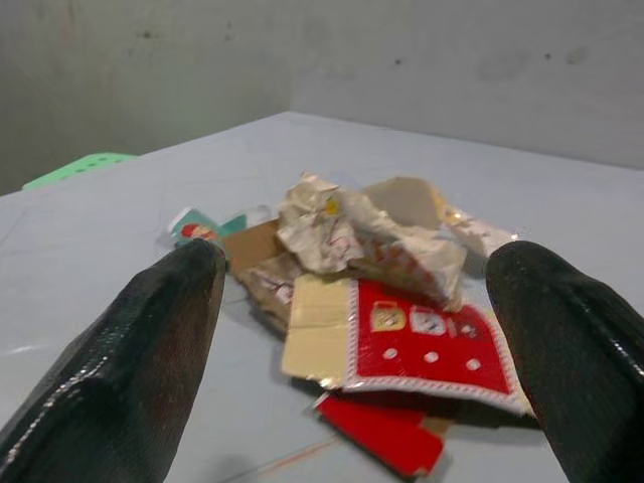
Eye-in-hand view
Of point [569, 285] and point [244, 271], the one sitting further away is point [244, 271].
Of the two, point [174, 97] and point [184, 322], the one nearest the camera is point [184, 322].
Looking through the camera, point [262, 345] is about 24 cm away.
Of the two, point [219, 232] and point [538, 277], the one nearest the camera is point [538, 277].
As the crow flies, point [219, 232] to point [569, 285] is 29 cm.
